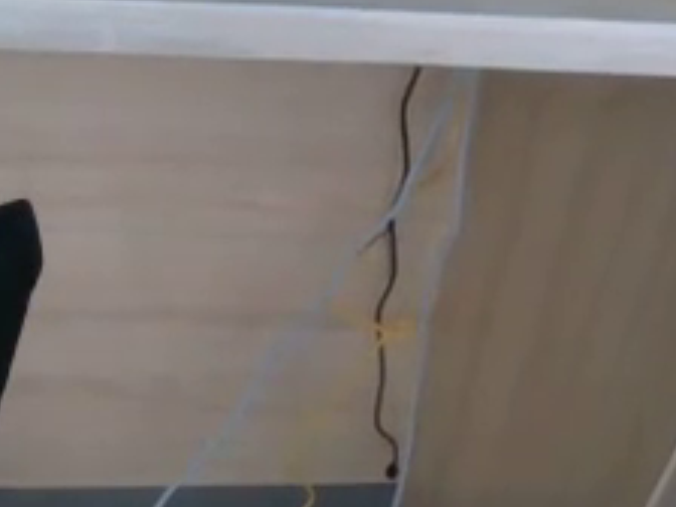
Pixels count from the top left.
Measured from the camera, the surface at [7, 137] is 884 mm away.
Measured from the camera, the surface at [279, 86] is 864 mm away.
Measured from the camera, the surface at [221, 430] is 1187 mm away.
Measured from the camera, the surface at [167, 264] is 998 mm away.
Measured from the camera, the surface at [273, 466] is 1242 mm away.
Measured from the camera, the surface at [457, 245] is 943 mm away.
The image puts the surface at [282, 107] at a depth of 878 mm.
